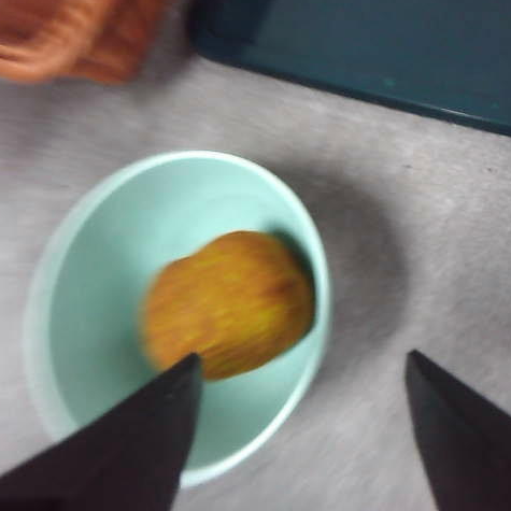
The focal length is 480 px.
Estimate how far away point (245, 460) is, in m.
0.214
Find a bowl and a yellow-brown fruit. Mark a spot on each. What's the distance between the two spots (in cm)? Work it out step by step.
Bowl: pixel (89, 286), depth ≈ 20.6 cm
Yellow-brown fruit: pixel (230, 304), depth ≈ 18.0 cm
Offset in the image plane ≈ 6.3 cm
Depth offset = 20.6 - 18.0 = 2.6 cm
Total distance = √(offset in the image plane² + depth offset²) = √(6.3² + 2.6²) = 6.8 cm
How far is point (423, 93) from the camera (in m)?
0.219
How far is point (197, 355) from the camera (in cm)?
12.0
